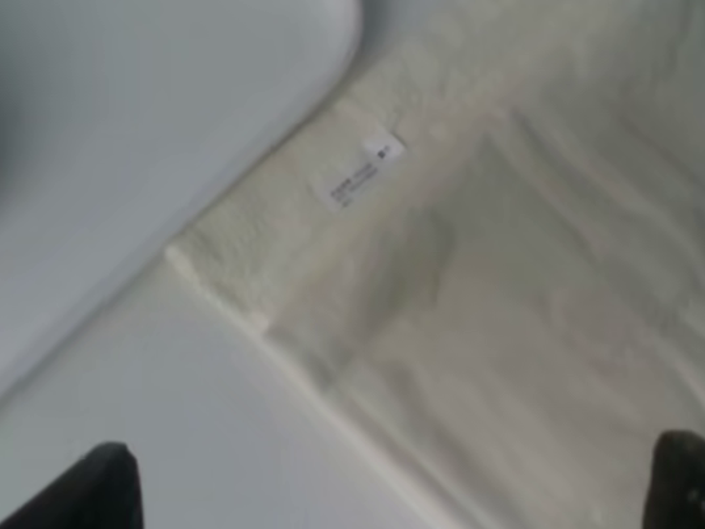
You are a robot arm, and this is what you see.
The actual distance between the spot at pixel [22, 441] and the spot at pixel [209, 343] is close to 5.1 cm.
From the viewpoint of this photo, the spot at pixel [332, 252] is 21.8 cm away.
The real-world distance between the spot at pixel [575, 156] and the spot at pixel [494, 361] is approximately 6.4 cm.
